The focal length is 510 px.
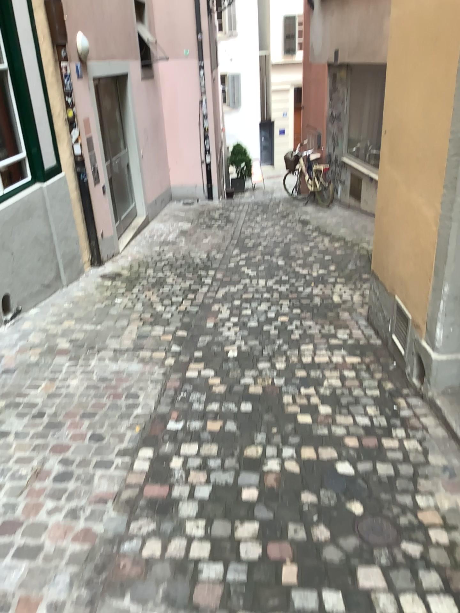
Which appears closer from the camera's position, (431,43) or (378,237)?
(431,43)

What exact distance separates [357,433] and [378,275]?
1551 millimetres

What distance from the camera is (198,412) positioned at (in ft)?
9.12

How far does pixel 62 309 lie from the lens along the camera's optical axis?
14.1ft

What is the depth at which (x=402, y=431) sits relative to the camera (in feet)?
8.68

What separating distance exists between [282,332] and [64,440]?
1.78 metres

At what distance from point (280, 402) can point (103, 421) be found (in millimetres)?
985

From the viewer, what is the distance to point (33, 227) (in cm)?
457

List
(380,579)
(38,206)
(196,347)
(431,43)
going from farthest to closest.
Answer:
1. (38,206)
2. (196,347)
3. (431,43)
4. (380,579)

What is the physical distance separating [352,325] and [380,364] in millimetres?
615

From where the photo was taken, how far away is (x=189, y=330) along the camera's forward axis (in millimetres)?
3852

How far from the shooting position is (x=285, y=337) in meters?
3.69

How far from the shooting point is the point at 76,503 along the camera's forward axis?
7.09 feet

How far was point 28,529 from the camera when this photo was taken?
2.01 m

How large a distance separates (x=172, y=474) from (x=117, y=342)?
1547mm

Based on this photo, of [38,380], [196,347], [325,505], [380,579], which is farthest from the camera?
[196,347]

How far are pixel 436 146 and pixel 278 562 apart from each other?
2.05 metres

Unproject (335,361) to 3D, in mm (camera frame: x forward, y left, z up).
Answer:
(3350, -702, -408)

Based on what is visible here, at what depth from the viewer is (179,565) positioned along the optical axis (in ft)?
6.20

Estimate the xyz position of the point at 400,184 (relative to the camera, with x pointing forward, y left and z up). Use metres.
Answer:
(3.15, -1.06, 0.72)

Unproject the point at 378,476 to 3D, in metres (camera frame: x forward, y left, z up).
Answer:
(2.31, -0.68, -0.80)

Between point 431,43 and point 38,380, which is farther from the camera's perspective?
point 38,380
